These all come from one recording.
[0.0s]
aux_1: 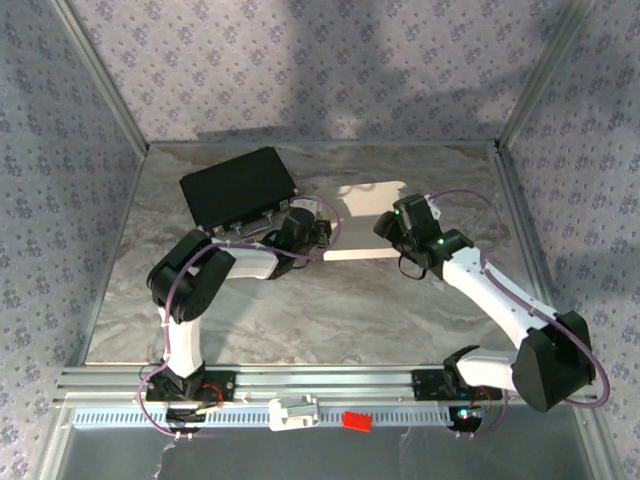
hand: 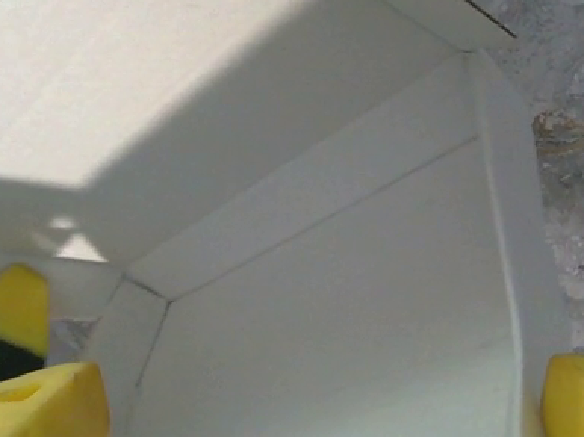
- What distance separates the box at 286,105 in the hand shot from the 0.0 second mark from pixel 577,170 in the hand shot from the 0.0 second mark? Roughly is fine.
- 11 cm or so.
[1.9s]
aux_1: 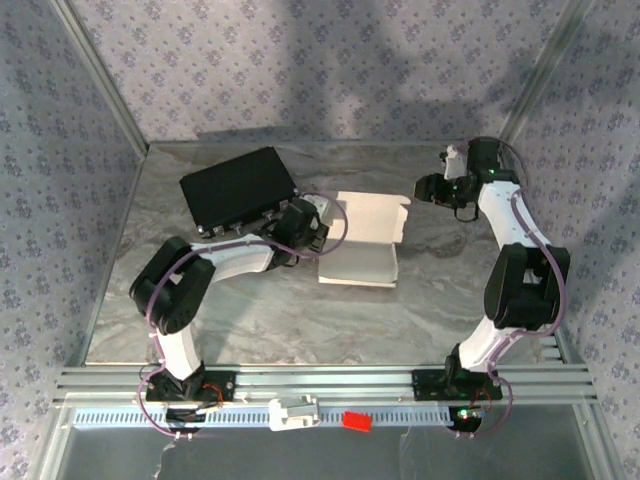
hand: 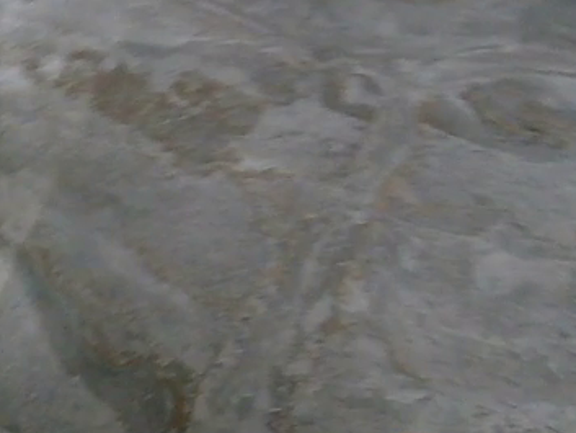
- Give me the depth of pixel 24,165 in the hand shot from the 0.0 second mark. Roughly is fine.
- Pixel 24,165 in the hand shot from the 0.0 second mark sits about 19 cm away.
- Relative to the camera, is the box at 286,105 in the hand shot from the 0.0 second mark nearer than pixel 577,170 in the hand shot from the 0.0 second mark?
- Yes.
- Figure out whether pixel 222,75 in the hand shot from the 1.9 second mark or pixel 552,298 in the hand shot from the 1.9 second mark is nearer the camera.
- Pixel 552,298 in the hand shot from the 1.9 second mark.
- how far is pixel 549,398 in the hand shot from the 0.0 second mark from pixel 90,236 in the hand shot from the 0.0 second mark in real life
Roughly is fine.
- I get 19 cm.
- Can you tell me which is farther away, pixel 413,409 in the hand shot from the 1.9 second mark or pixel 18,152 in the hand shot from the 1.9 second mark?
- Pixel 18,152 in the hand shot from the 1.9 second mark is farther.
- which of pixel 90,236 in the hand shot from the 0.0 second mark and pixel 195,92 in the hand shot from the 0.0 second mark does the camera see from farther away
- Pixel 90,236 in the hand shot from the 0.0 second mark, I'd say.
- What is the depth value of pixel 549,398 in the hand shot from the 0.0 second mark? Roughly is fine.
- Maybe 9 cm.
